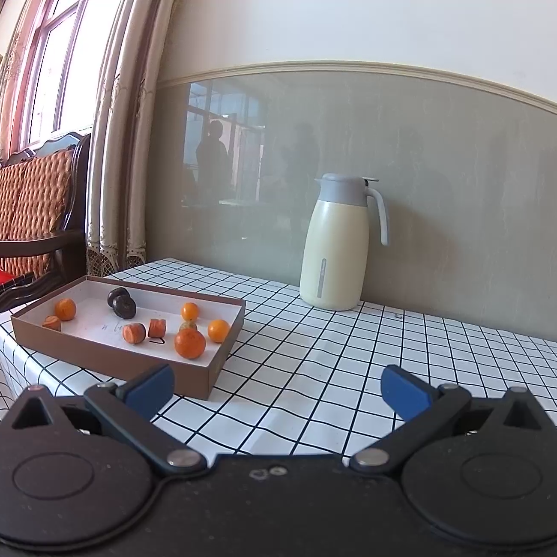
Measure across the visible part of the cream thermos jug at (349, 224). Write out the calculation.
True span ~ 27.1 cm
Edges: (335, 309), (357, 177)
Span in pixels = sqrt((357 - 335)**2 + (309 - 177)**2) = 134 px
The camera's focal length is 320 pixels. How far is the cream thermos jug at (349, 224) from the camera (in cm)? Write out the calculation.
Distance = focal length * true span / span in pixels = 320 * 27.1 / 134 = 64.7 cm
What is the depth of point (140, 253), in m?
0.905
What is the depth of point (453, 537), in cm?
3.4
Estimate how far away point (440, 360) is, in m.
0.483
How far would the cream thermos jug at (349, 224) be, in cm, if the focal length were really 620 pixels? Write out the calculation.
Distance = focal length * true span / span in pixels = 620 * 27.1 / 134 = 125.4 cm
